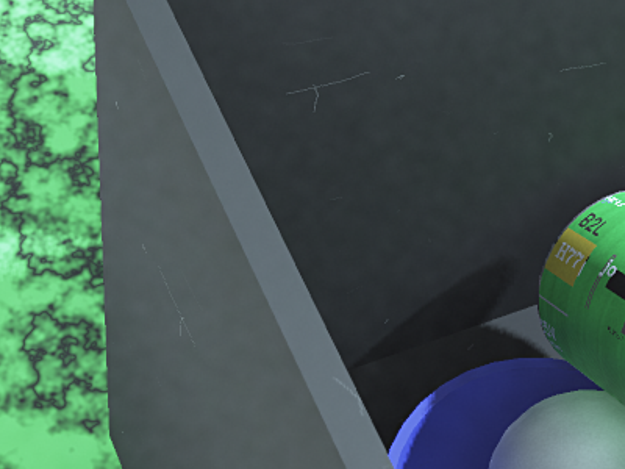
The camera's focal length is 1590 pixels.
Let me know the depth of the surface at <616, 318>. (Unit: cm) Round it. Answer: 39 cm
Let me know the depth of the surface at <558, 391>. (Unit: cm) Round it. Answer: 45 cm
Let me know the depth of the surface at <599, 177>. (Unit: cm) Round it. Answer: 44 cm
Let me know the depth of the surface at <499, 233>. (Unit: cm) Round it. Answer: 44 cm
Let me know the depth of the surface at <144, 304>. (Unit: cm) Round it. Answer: 34 cm
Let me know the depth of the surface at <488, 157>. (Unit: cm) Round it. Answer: 40 cm
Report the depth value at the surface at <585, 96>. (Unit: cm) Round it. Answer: 40 cm
